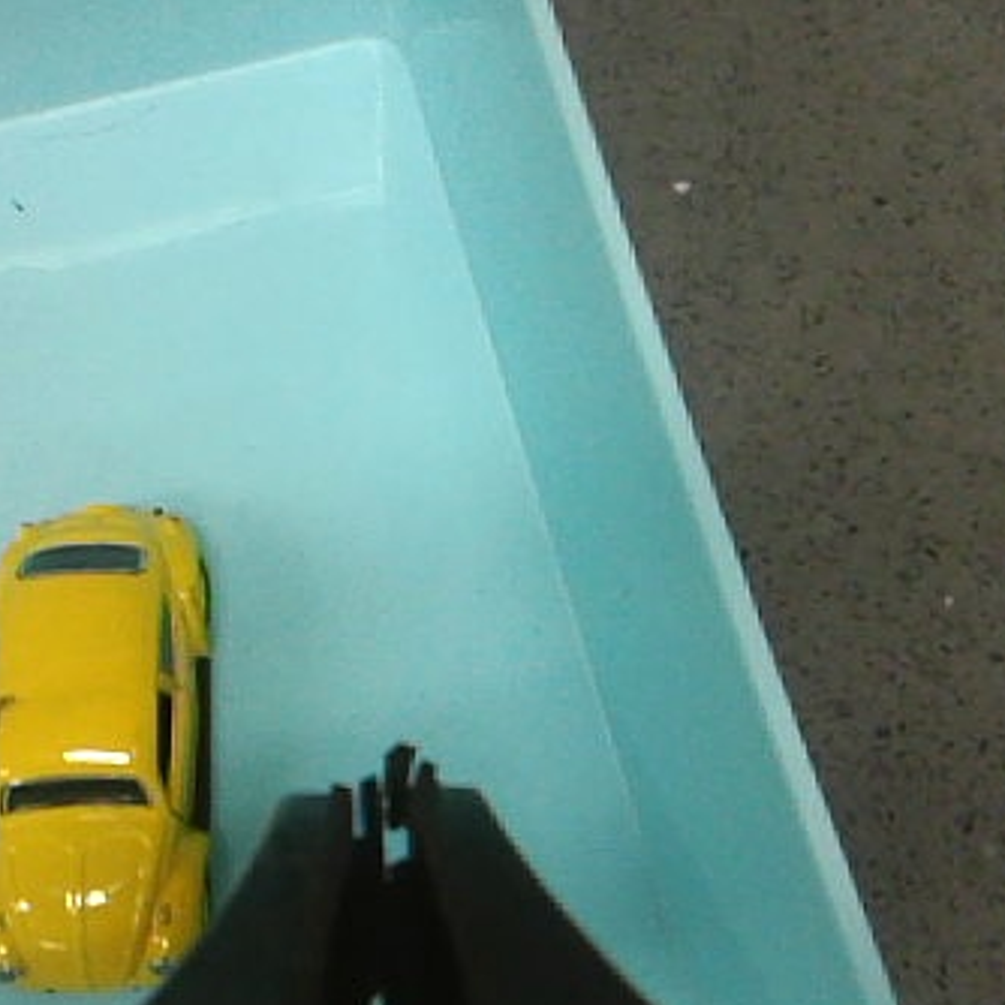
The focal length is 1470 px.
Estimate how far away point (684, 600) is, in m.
0.256
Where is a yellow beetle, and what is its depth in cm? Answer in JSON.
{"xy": [91, 886], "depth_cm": 29.3}
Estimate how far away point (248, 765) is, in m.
0.330
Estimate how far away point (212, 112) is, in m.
0.382
